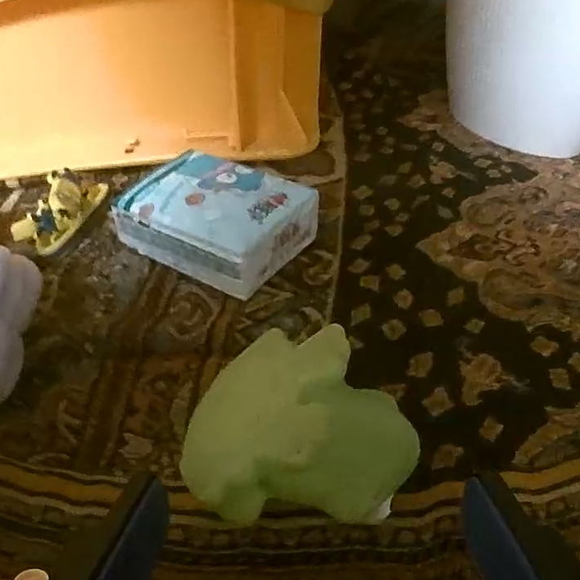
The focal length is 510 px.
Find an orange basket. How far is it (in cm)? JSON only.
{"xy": [79, 57], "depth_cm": 20.5}
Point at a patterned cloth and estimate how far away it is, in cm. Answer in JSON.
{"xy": [513, 304], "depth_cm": 19.8}
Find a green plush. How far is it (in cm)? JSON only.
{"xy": [298, 426], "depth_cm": 12.0}
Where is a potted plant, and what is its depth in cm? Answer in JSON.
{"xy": [544, 18], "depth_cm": 21.9}
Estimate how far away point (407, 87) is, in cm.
35.1
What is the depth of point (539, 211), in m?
0.246
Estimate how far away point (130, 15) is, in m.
0.189
